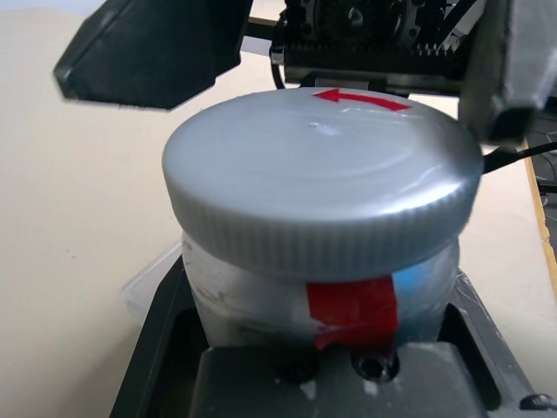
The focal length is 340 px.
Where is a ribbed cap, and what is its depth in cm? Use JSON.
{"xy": [318, 185], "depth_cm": 5.8}
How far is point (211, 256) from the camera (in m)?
0.065
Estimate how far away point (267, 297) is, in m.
0.062
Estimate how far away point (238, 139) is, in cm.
7.1
